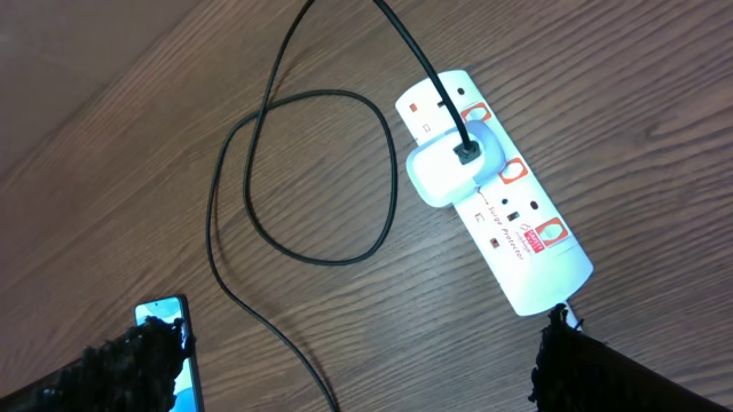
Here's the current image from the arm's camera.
From this vantage point, how far off is point 212,113? Reply in plain English.
About 42.7 centimetres.

Compute the depth of point 85,60 in camera coordinates. Reply in plain English.
It's 45.1 centimetres away.

Distance of point 459,78 from camera < 71 centimetres? Yes or no?
yes

